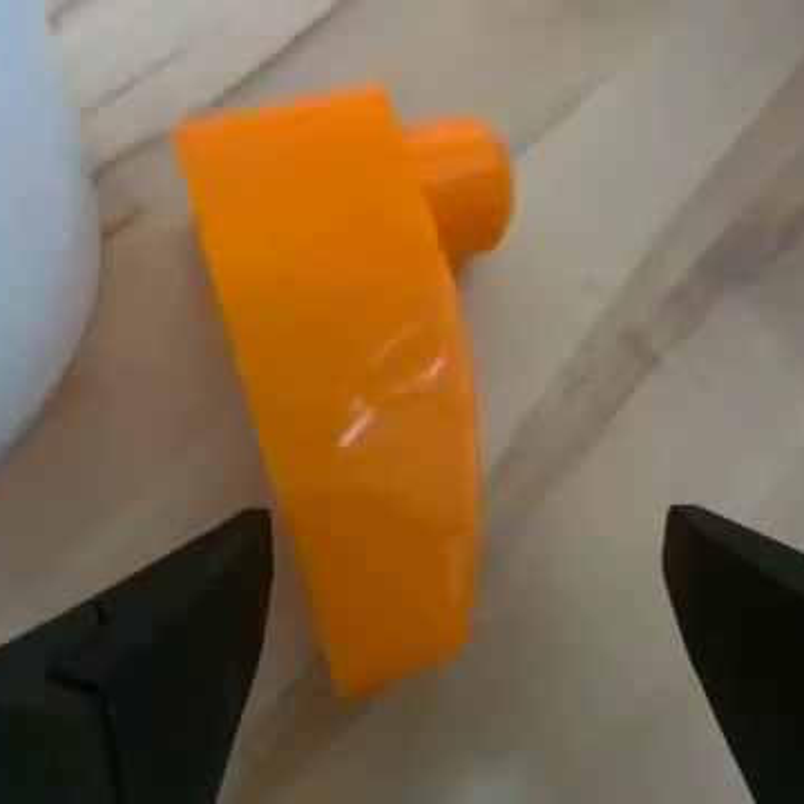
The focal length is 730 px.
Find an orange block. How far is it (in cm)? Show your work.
Location: (351, 360)
Endpoints: (322, 94), (473, 603)
Size in the image = √((473 - 322)² + (603 - 94)²) = 531 px
Real size ≈ 8.5 cm
Distance from the camera = focal length × real size / size in the image = 730 × 8.5 / 531 = 11.7 cm
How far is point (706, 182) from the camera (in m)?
0.164
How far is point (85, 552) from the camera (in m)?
0.129
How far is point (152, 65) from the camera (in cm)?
15.5
